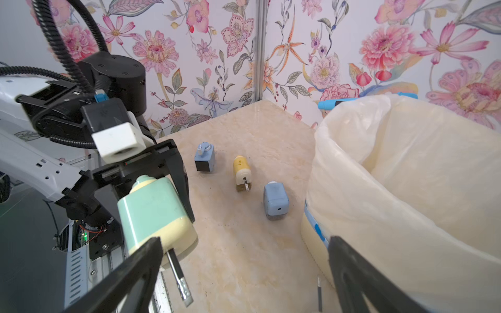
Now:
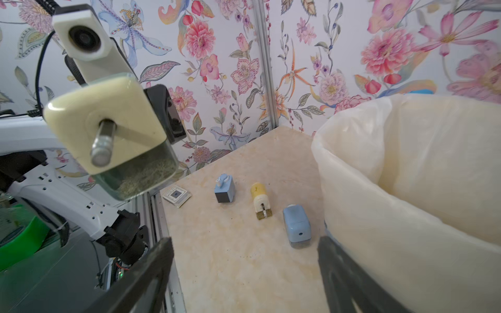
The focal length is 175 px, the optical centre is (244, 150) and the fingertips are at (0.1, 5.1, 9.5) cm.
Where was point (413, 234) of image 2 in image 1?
[405, 230]
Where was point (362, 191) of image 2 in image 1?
[365, 186]
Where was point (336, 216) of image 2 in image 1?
[323, 200]
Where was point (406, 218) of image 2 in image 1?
[403, 217]
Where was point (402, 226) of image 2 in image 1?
[397, 222]
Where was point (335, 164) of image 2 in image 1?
[341, 157]
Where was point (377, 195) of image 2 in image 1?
[381, 193]
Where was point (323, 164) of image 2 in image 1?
[325, 154]
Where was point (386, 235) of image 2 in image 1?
[377, 227]
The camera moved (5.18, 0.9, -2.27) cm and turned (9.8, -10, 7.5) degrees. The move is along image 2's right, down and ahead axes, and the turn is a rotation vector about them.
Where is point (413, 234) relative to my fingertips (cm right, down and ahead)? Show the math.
In image 1: (405, 230)
Lens distortion: small
With the camera's turn undone = (405, 230) rotated by (-9.8, 10, -7.5) degrees = (512, 262)
Parallax in x = 512 − 413 = 99 px
Pixels from centre = 512 − 244 = 268 px
Depth = (focal length × move right − pixels from centre × move ahead) / parallax = (175 × 5.18 − 268 × (-2.27)) / 99 = (906.5 − (-608.36)) / 99 = 1514.86 / 99 = 15.3 cm
Right of the camera ≈ 14.8 cm
Down from the camera ≈ 6.9 cm
Offset = (right, down, depth) − fingertips = (14.8, 6.9, 15.3) − (0.1, 5.1, 9.5) = (14.7, 1.8, 5.8) cm
If I closed now, would that point be between the fingertips? no
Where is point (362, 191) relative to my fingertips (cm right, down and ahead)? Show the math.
In image 1: (365, 186)
Lens distortion: small
With the camera's turn undone = (365, 186) rotated by (-9.8, 10, -7.5) degrees = (432, 205)
Parallax in x = 432 − 362 = 70 px
Pixels from centre = 432 − 244 = 188 px
Depth = (focal length × move right − pixels from centre × move ahead) / parallax = (175 × 5.18 − 188 × (-2.27)) / 70 = (906.5 − (-426.76)) / 70 = 1333.26 / 70 = 19.0 cm
Right of the camera ≈ 12.8 cm
Down from the camera ≈ 4.2 cm
Offset = (right, down, depth) − fingertips = (12.8, 4.2, 19.0) − (0.1, 5.1, 9.5) = (12.7, -0.9, 9.5) cm
If I closed now, would that point be between the fingertips? no
